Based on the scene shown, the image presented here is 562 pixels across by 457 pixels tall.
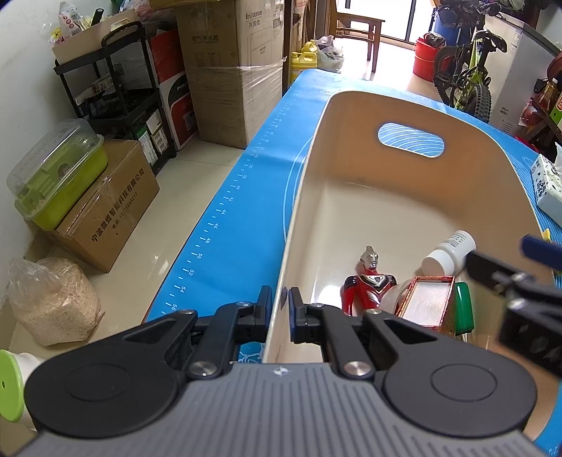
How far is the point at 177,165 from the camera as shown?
97.7 centimetres

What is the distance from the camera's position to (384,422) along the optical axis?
0.04 meters

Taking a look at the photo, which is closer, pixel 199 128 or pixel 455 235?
pixel 455 235

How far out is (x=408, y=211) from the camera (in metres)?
0.28

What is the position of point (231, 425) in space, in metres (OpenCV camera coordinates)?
(-0.010, 0.039, 0.041)

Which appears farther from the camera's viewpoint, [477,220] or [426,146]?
[426,146]

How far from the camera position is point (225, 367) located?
0.06 meters

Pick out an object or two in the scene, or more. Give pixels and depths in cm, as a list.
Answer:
- red toy man (369, 281): 21.2 cm

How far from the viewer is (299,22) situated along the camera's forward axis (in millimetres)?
1108

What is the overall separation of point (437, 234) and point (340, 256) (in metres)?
0.12

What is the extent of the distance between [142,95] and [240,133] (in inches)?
16.16

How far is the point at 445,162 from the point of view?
0.25 metres

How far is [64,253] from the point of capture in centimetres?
68.6

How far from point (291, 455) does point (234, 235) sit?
0.24 metres

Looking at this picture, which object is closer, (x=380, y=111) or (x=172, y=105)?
(x=380, y=111)

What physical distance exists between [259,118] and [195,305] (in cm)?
91.5

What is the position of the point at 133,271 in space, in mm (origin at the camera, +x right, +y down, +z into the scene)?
(-460, 127, 709)

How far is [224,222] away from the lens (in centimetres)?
27.0
